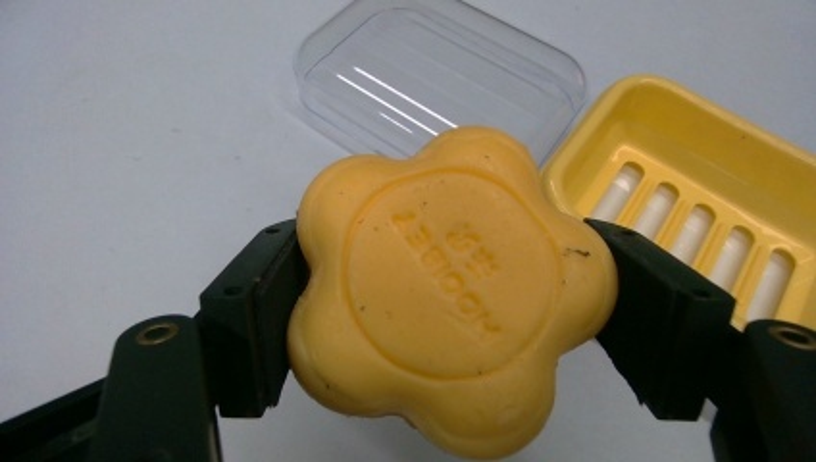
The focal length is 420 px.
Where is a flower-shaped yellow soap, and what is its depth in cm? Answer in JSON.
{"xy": [462, 283], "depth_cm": 6.7}
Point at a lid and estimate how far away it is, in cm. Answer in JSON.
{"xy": [414, 68], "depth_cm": 22.7}
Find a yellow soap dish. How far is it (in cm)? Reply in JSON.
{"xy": [664, 168], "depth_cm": 19.2}
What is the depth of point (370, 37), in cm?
23.7
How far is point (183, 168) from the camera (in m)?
0.20
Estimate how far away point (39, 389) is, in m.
0.15
